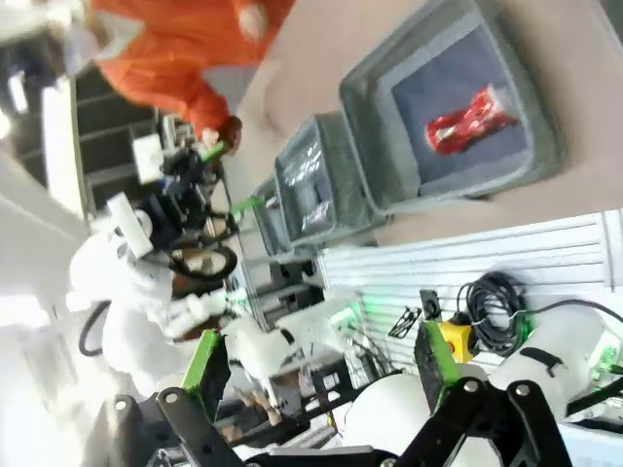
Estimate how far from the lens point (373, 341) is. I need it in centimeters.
106.1 cm.
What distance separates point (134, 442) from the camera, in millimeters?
Depth: 80 mm.
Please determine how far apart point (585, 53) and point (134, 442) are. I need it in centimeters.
Approximately 44.5 cm.
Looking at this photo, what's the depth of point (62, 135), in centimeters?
About 474.9 cm.
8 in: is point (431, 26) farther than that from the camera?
yes
